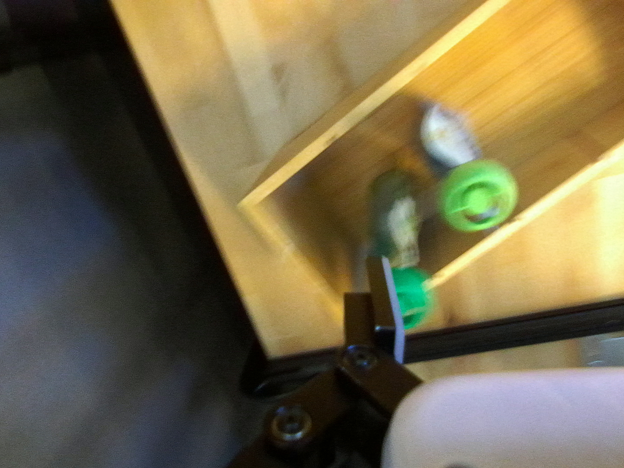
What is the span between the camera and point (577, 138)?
321mm

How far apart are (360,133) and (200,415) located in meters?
0.419

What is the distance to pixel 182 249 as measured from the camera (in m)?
0.618

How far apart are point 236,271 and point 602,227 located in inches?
12.89

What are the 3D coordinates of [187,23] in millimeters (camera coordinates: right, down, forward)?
(-94, -159, 354)

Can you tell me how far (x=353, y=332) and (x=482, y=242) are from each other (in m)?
0.204

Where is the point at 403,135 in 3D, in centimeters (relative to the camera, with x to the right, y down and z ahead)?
(7.2, -7.7, 36.0)

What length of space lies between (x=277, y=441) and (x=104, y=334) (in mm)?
437

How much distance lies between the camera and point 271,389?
45.5 cm

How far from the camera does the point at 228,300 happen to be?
0.696 m

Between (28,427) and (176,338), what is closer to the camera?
(28,427)

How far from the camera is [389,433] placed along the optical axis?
7.7 centimetres

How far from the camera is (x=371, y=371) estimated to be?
10.2 cm

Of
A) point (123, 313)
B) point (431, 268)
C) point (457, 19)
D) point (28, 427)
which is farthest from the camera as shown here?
point (123, 313)

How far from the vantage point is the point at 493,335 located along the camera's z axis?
424 millimetres

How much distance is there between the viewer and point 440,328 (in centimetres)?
44.4

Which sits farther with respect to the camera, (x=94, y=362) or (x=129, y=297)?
(x=129, y=297)

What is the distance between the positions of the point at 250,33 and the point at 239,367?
487mm

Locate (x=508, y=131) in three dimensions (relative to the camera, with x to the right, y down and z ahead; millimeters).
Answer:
(149, -78, 345)

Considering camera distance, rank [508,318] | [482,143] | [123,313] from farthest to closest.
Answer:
[123,313]
[508,318]
[482,143]

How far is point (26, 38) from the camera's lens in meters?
0.457

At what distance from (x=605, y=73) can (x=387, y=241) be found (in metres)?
0.207

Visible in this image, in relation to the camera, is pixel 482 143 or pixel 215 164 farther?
pixel 215 164
